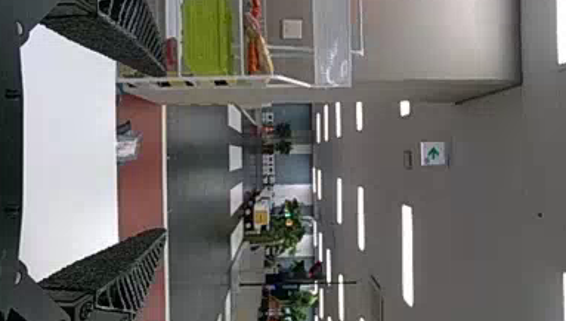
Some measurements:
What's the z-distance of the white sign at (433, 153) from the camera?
about 302.7 centimetres
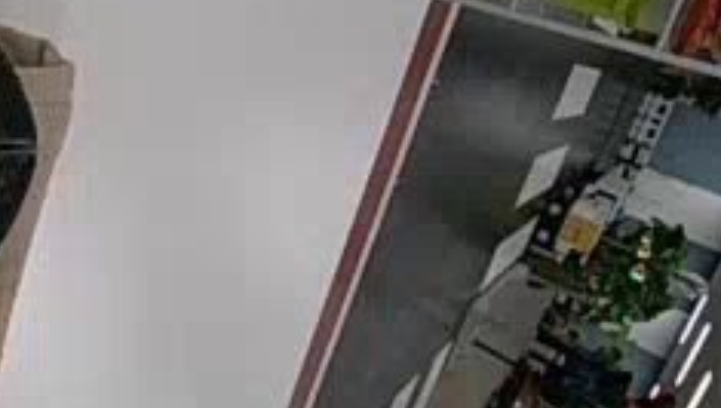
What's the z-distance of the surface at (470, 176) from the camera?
about 470.6 centimetres
